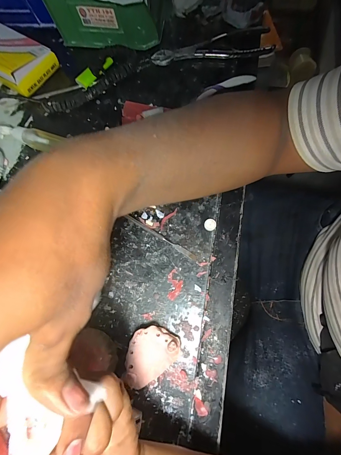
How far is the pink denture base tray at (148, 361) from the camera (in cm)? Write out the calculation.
Endpoints: (141, 328), (141, 389)
True size: about 7.1 cm
Apparent size = 389 - 328 = 61 px
Focal length: about 240 px
Distance from the camera = focal length * true size / apparent size = 240 * 7.1 / 61 = 27.9 cm
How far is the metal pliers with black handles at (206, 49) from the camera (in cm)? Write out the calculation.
Endpoints: (155, 64), (273, 45)
True size: about 20.0 cm
Apparent size = sqrt((273 - 155)^2 + (64 - 45)^2) = 120 px
Distance from the camera = focal length * true size / apparent size = 240 * 20.0 / 120 = 40.0 cm
